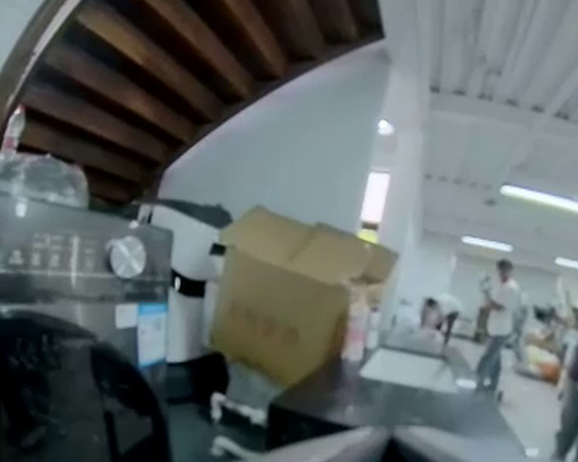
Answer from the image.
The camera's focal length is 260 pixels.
hey which is further back, point [345, 219] or point [486, 258] Point [486, 258]
nearer the camera? point [375, 114] or point [195, 231] Point [195, 231]
Is point [437, 161] further back in the scene than point [556, 156]? Reply YES or NO. YES
Let me know the depth of point [186, 97]. 5.7 ft
How far does point [195, 231] sit from point [556, 156]? 11.2 ft
Measure point [345, 219] to point [486, 258], straight line. 12.0 ft
